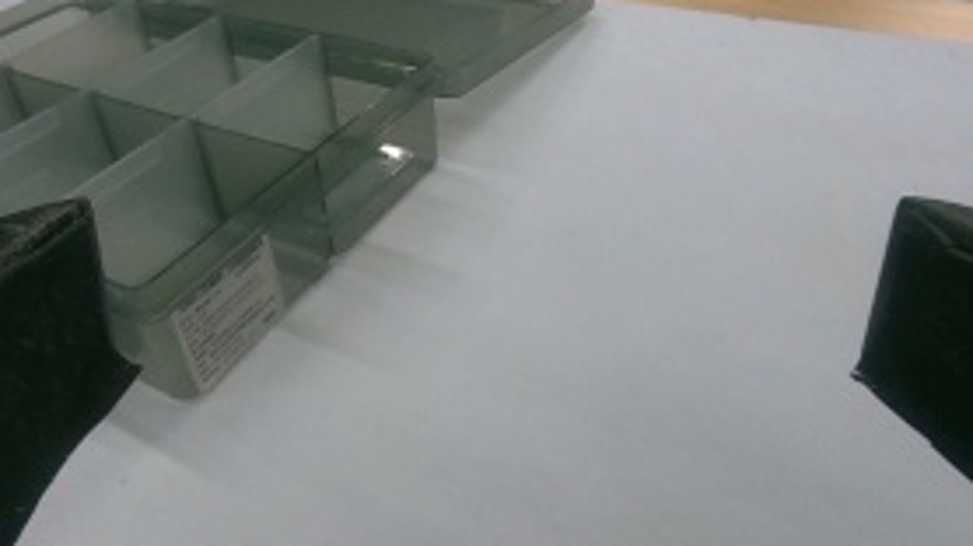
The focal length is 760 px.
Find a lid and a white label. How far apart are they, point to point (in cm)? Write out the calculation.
Lid: pixel (467, 15), depth ≈ 37.7 cm
White label: pixel (229, 316), depth ≈ 19.7 cm
Gap in the image plane ≈ 14.8 cm
Depth gap = 37.7 - 19.7 = 18.0 cm
Total distance = √(gap in the image plane² + depth gap²) = √(14.8² + 18.0²) = 23.3 cm
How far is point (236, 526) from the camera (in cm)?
16.9
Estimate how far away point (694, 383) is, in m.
0.190
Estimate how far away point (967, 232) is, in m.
0.075
